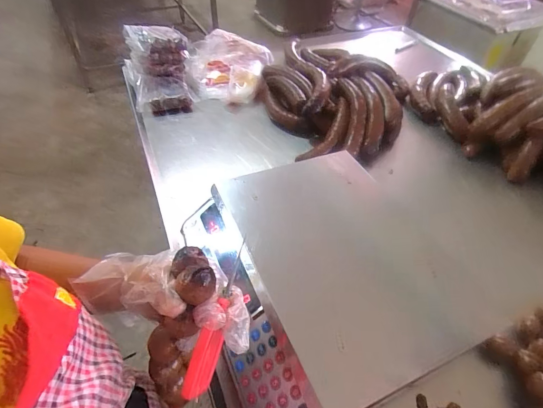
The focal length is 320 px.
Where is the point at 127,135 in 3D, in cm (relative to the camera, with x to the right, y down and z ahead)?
(-99.3, -46.8, 221.3)

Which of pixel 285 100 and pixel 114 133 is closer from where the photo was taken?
pixel 285 100

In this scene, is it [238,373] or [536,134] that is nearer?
[238,373]

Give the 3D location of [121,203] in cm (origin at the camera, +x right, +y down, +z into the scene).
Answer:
(-84.4, -0.4, 181.0)

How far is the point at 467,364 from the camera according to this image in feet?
1.559

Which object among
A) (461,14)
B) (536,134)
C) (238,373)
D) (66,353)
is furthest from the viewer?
(461,14)

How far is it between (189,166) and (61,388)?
55.5cm

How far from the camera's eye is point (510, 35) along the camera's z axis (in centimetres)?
180.4

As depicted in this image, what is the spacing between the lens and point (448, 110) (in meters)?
0.845

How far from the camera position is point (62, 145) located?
199.7cm

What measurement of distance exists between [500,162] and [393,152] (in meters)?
0.230

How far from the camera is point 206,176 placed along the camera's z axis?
0.723 m

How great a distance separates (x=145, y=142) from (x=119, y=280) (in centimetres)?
52.6

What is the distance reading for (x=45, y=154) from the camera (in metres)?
1.994

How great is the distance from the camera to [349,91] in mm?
780

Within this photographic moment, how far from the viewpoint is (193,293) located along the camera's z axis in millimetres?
270

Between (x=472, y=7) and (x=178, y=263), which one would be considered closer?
(x=178, y=263)

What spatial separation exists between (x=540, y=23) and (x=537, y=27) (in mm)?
72

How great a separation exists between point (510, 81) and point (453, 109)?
0.127 m

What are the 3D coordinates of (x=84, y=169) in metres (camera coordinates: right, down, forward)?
(-1.110, -0.204, 1.909)

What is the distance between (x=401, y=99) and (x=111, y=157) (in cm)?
174.3

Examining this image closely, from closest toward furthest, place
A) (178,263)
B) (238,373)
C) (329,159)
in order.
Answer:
(178,263) < (238,373) < (329,159)

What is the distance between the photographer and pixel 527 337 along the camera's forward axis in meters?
0.462
